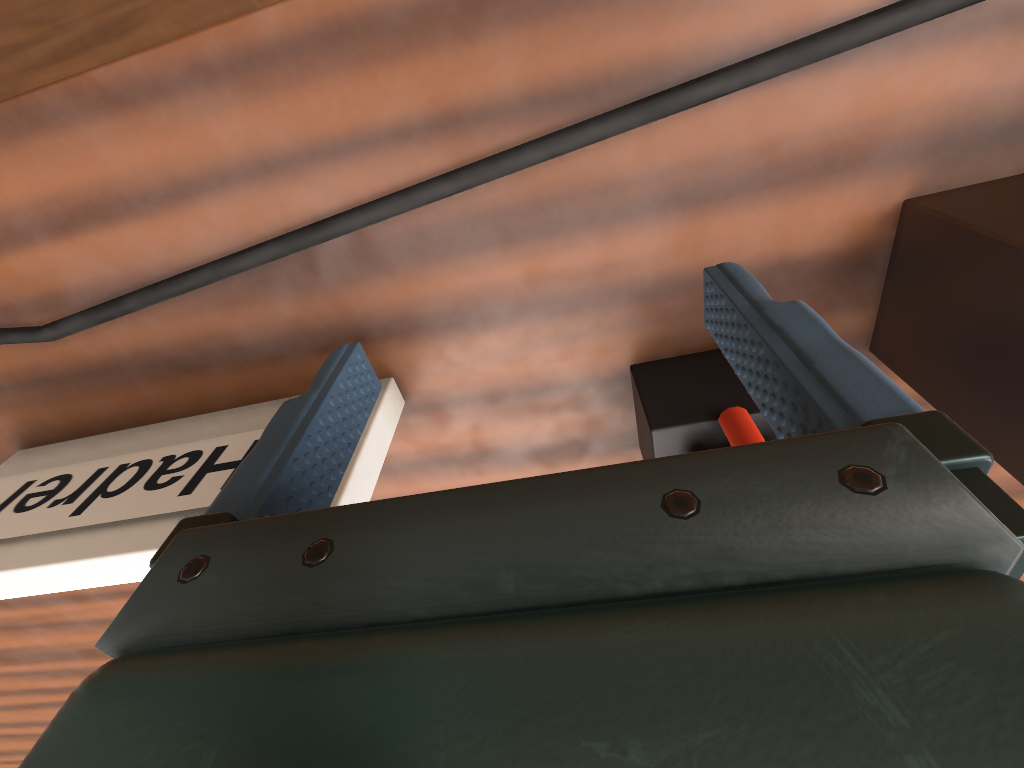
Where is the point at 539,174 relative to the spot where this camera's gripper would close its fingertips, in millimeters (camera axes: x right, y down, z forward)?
(10, -97, 99)

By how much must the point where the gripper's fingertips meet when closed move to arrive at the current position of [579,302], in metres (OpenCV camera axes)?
(0.038, -0.035, 0.142)

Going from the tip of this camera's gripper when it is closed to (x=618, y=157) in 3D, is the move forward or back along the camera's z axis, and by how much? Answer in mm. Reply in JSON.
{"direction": "forward", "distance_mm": 93}

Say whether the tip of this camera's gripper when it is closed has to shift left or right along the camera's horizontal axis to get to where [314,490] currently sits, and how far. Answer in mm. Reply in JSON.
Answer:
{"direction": "left", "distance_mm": 55}

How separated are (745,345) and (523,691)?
9.6 cm

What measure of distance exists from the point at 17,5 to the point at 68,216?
1032mm

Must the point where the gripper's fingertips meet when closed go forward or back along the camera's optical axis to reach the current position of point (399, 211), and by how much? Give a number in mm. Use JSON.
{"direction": "forward", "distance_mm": 107}

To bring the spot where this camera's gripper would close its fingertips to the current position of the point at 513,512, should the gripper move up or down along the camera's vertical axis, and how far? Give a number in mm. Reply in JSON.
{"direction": "down", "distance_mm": 34}

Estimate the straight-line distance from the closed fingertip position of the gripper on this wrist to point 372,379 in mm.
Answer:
56

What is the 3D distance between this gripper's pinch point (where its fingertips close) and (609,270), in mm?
150

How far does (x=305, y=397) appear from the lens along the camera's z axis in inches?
5.12

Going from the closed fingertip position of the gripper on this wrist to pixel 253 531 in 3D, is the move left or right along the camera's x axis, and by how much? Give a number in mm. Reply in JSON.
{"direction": "left", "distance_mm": 46}

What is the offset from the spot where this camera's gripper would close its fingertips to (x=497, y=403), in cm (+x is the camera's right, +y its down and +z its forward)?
(-1.6, 3.1, 19.2)

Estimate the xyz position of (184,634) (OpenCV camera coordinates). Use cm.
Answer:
(-4.3, 3.3, 6.0)

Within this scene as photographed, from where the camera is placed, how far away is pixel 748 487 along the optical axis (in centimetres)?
5.7

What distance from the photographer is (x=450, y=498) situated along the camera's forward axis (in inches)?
2.68

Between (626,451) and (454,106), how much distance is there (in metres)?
0.266

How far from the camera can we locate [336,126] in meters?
0.240

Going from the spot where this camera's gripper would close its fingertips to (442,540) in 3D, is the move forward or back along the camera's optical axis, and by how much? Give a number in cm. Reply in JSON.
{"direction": "back", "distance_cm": 8.9}

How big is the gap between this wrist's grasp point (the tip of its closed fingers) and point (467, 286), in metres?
0.149
